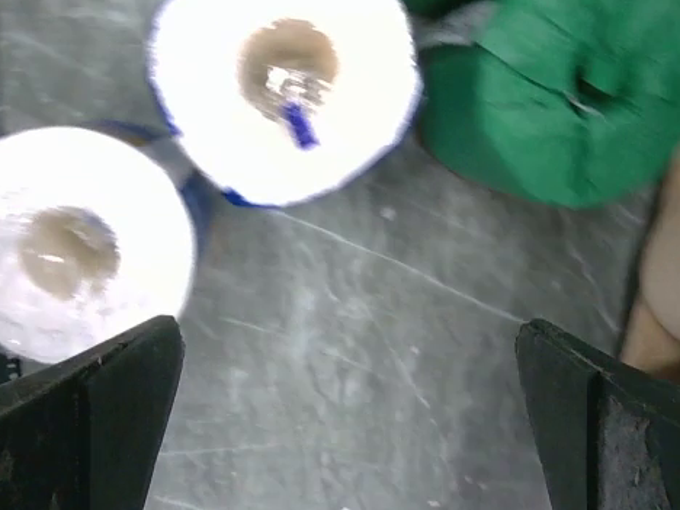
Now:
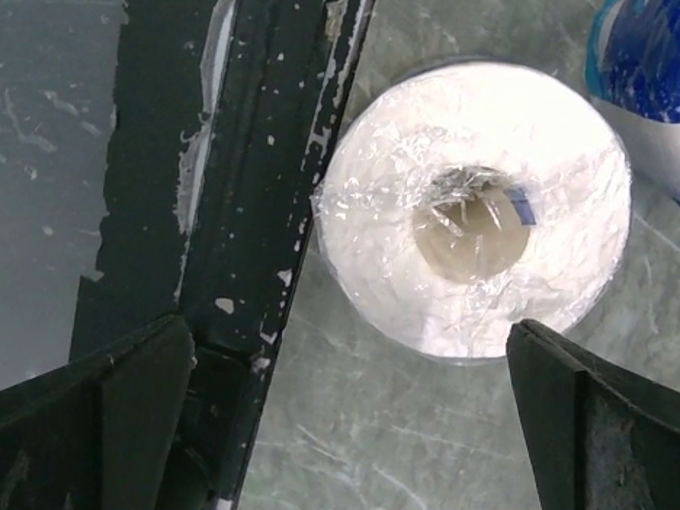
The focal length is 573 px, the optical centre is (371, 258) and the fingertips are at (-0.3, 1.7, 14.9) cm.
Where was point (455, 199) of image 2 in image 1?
[43, 236]
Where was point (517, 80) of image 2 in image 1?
[59, 135]
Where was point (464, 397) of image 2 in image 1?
[207, 406]
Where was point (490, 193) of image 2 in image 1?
[73, 225]
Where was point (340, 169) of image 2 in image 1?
out of view
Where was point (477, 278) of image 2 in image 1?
[78, 291]
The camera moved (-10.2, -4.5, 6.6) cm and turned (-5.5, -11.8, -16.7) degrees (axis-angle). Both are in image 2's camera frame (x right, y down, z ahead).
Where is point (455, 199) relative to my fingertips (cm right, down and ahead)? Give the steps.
Same point in image 1: (43, 236)
Lens distortion: small
Corrected for the turn = (43, 236) rotated by (5.5, 11.8, 16.7) degrees = (206, 115)
Parallax in x = 206 - 455 = -249 px
Pixels from centre = 206 - 371 = -165 px
Depth = (focal length * move right - pixels from centre * move ahead) / parallax = (573 * (-10.2) - (-165) * 6.6) / (-249) = (-5844.6 - (-1089)) / (-249) = -4755.6 / (-249) = 19.1 cm
Right of the camera = (x - centre x) * depth / focal length = (455 - 371) * 19.1 / 573 = 2.8 cm
Down from the camera = (y - centre y) * depth / focal length = (199 - 258) * 19.1 / 573 = -2.0 cm
From the fingertips = (right, down, depth) - fingertips = (2.8, -2.0, 19.1) - (-0.3, 1.7, 14.9) = (3.1, -3.7, 4.2) cm
Between the fingers? no
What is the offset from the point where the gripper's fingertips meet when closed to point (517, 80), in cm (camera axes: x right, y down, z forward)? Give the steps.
Same point in image 1: (59, 135)
Lens distortion: small
Corrected for the turn = (59, 135) rotated by (5.5, 11.8, 16.7) degrees = (242, 24)
Parallax in x = 242 - 517 = -275 px
Pixels from centre = 242 - 371 = -129 px
Depth = (focal length * move right - pixels from centre * move ahead) / parallax = (573 * (-10.2) - (-129) * 6.6) / (-275) = (-5844.6 - (-851.4)) / (-275) = -4993.2 / (-275) = 18.2 cm
Right of the camera = (x - centre x) * depth / focal length = (517 - 371) * 18.2 / 573 = 4.6 cm
Down from the camera = (y - centre y) * depth / focal length = (80 - 258) * 18.2 / 573 = -5.7 cm
From the fingertips = (right, down, depth) - fingertips = (4.6, -5.7, 18.2) - (-0.3, 1.7, 14.9) = (4.9, -7.4, 3.3) cm
Between the fingers? no
